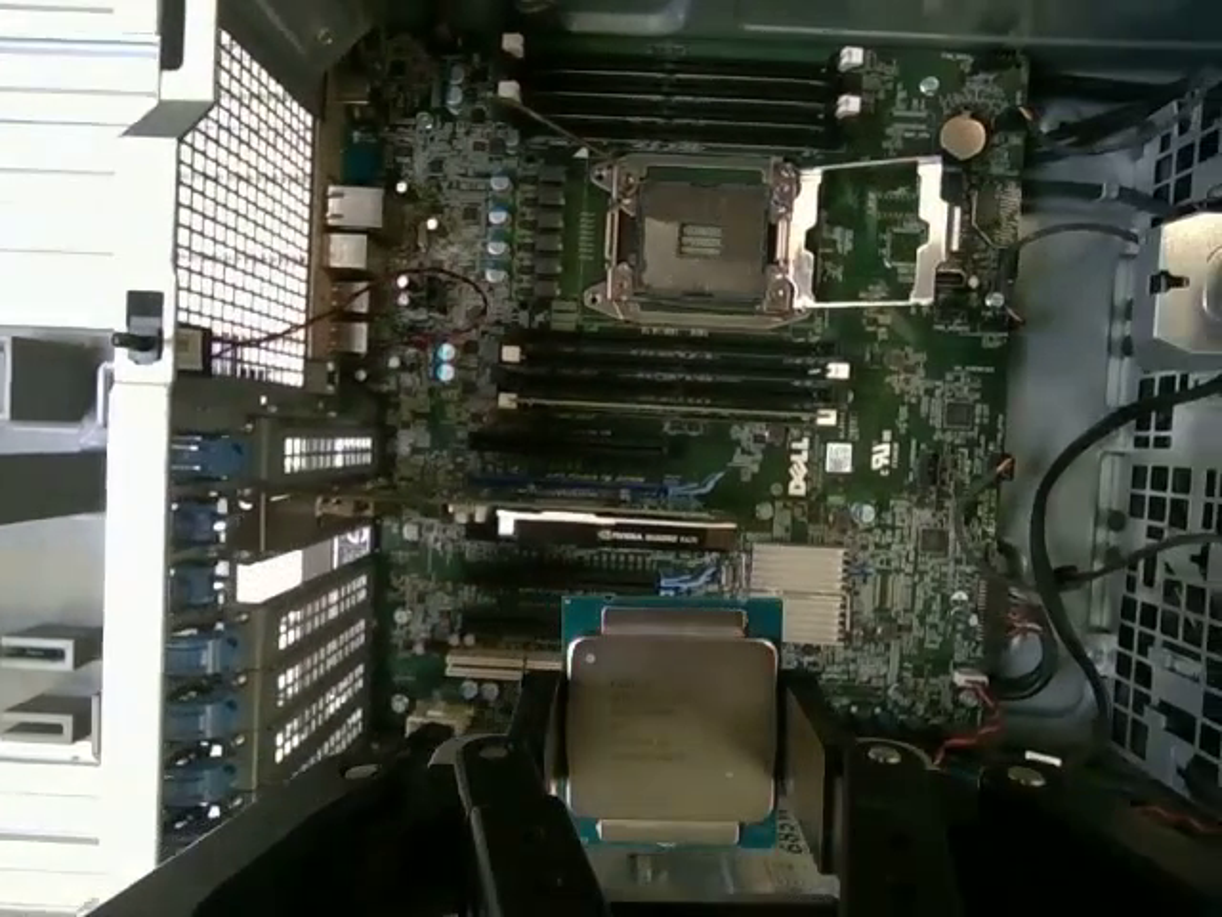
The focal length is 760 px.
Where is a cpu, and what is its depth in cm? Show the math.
Position in the image: (669, 723)
Endpoints: (663, 849), (665, 600)
Apparent size = √((665 - 663)² + (849 - 600)²) = 249 px
True size ≈ 5.1 cm
Depth = focal length · true size / apparent size = 760 · 5.1 / 249 = 15.6 cm
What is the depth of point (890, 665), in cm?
34.8
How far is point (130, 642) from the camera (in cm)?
20.3
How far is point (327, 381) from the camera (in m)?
0.324
